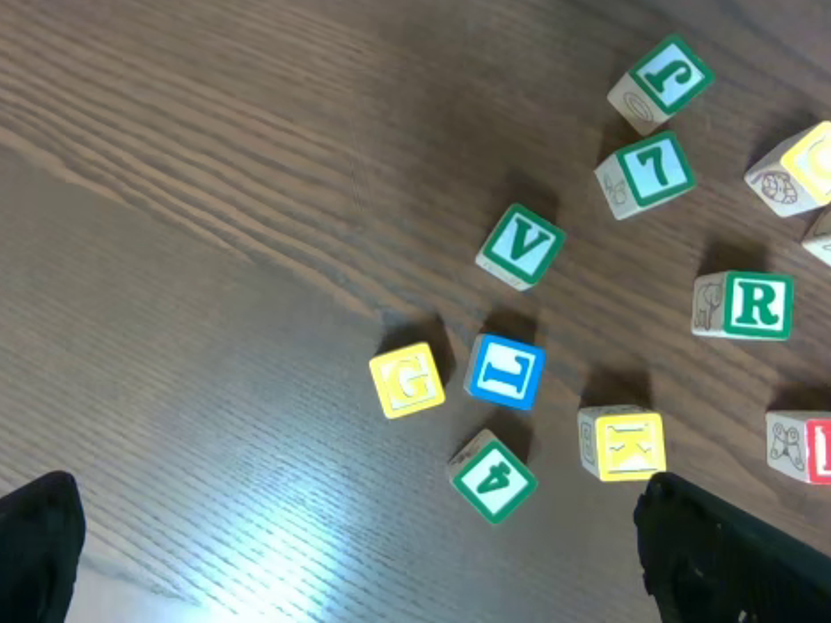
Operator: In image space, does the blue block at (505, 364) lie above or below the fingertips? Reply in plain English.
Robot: The blue block at (505, 364) appears above the fingertips in the image.
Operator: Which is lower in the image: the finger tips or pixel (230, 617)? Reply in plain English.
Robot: In the image, pixel (230, 617) appears lower than the finger tips.
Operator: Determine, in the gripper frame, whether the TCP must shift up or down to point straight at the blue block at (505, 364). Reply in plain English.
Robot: For pointing at the blue block at (505, 364), the required vertical shift in the gripper frame is down.
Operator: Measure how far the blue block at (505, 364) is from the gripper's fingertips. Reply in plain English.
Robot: roughly 191 mm
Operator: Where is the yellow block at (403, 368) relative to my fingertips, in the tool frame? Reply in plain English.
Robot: It's 24 mm to the right, 77 mm down and 164 mm forward.
